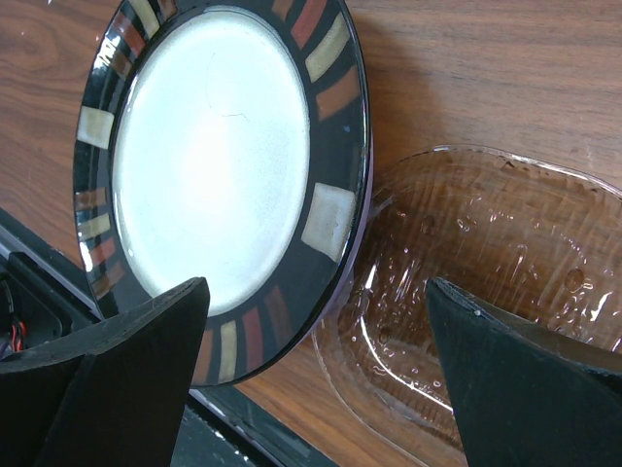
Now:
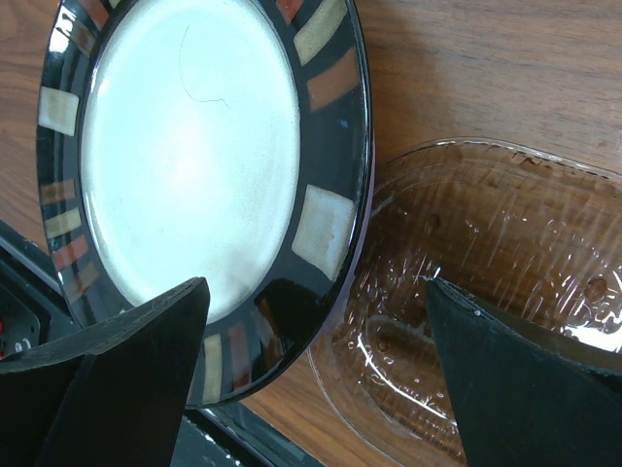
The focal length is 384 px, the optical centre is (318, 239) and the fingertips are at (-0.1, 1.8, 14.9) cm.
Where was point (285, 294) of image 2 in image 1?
[295, 279]
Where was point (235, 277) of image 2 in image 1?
[250, 269]
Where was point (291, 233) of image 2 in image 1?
[300, 226]
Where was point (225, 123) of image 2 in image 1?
[245, 134]
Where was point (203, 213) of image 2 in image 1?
[222, 214]
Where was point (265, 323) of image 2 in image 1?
[277, 307]
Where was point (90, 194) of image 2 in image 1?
[120, 200]
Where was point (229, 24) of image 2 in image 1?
[250, 51]
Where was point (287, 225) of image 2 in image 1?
[297, 219]
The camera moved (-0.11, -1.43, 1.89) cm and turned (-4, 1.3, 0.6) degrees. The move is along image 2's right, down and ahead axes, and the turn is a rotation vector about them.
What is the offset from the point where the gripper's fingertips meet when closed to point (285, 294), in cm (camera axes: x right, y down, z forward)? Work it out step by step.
Match in image 1: (295, 279)
Lens distortion: small
Corrected for the turn = (295, 279) rotated by (4, -1.3, -0.6) degrees = (287, 252)
Shift in y = 252 - 294 = -42 px
Pixels from centre = 252 - 239 = 13 px
Depth = (focal length * move down - pixels from centre * move ahead) / shift = (384 * (-1.43) - 13 * 1.89) / (-42) = (-549.12 - 24.57) / (-42) = -573.69 / (-42) = 13.7 cm
Right of the camera = (x - centre x) * depth / focal length = (285 - 318) * 13.7 / 384 = -1.2 cm
Down from the camera = (y - centre y) * depth / focal length = (294 - 239) * 13.7 / 384 = 2.0 cm
Offset = (right, down, depth) - fingertips = (-1.2, 2.0, 13.7) - (-0.1, 1.8, 14.9) = (-1.1, 0.2, -1.2) cm
Would closing now pinch that exact spot? yes
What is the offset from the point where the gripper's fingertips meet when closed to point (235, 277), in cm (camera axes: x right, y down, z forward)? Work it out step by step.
Match in image 1: (250, 269)
Lens distortion: small
Corrected for the turn = (250, 269) rotated by (4, -1.3, -0.6) degrees = (241, 243)
Shift in y = 243 - 277 = -34 px
Pixels from centre = 243 - 239 = 4 px
Depth = (focal length * move down - pixels from centre * move ahead) / shift = (384 * (-1.43) - 4 * 1.89) / (-34) = (-549.12 - 7.56) / (-34) = -556.68 / (-34) = 16.4 cm
Right of the camera = (x - centre x) * depth / focal length = (235 - 318) * 16.4 / 384 = -3.5 cm
Down from the camera = (y - centre y) * depth / focal length = (277 - 239) * 16.4 / 384 = 1.6 cm
Offset = (right, down, depth) - fingertips = (-3.5, 1.6, 16.4) - (-0.1, 1.8, 14.9) = (-3.4, -0.2, 1.5) cm
Would closing now pinch that exact spot? maybe
